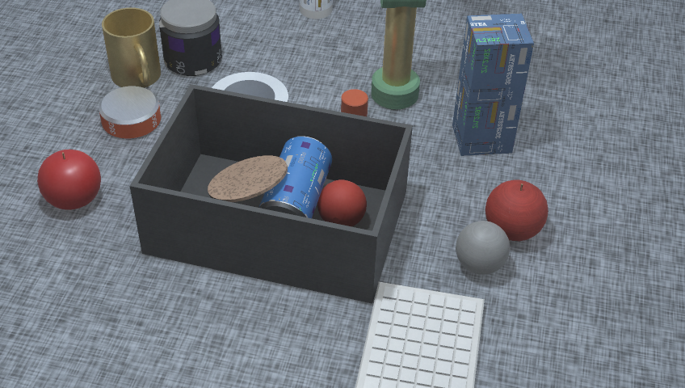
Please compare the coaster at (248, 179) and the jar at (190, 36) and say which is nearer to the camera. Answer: the coaster
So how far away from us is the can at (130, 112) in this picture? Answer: roughly 1.37 m
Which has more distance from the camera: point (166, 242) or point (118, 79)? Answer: point (118, 79)
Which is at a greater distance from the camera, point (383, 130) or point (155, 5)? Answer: point (155, 5)
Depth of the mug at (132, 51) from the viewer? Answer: roughly 1.41 m
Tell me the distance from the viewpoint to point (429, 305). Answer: roughly 1.17 m
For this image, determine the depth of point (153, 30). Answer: roughly 1.42 m
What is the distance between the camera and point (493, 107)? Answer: roughly 1.32 m
